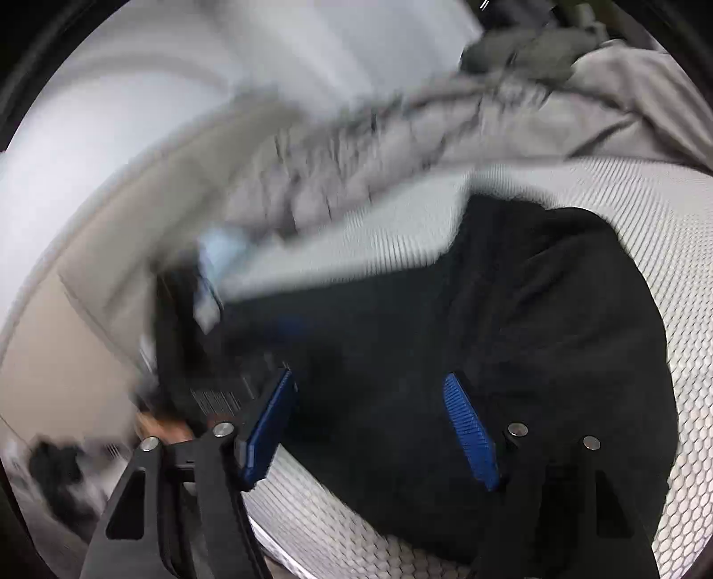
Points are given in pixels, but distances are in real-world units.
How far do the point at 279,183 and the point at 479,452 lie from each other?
905 mm

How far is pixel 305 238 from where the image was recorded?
66.0 centimetres

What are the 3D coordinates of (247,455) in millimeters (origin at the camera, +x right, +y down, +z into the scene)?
(-34, 43, 66)

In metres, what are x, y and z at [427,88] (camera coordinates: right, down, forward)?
(0.152, -0.522, 0.489)

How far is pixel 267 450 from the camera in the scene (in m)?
0.078

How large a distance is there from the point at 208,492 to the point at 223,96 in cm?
202.7

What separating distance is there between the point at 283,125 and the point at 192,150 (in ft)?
2.107

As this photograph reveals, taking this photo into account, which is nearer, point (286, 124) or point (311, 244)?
point (311, 244)

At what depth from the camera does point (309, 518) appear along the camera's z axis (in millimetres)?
165

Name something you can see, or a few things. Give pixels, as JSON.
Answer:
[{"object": "pants", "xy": [513, 312]}]

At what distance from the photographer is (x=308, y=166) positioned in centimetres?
75.5

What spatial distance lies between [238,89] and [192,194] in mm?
882

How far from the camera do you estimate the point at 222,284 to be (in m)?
0.840

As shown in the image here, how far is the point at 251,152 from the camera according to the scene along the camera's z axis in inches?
52.25

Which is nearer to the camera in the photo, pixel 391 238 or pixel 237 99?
pixel 391 238

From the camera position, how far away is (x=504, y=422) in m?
0.076

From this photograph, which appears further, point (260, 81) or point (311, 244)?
point (260, 81)

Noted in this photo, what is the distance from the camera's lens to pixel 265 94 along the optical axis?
54.84 inches
